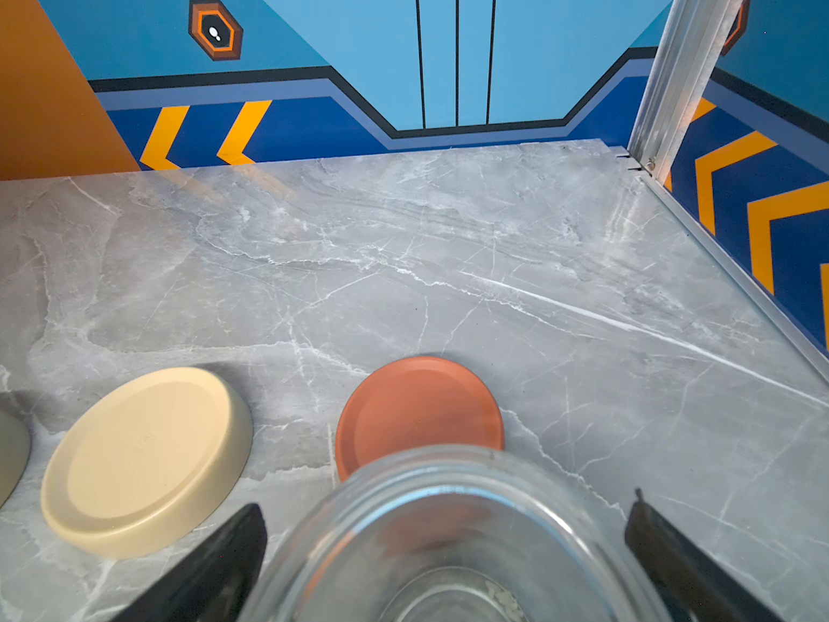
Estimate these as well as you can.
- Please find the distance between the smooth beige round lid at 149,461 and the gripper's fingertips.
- approximately 15.8 centimeters
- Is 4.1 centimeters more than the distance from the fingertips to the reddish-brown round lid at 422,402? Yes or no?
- no
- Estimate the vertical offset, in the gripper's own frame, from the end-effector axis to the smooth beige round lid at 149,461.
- down: 4.5 centimeters
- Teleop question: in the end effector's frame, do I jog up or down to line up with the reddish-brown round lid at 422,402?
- down
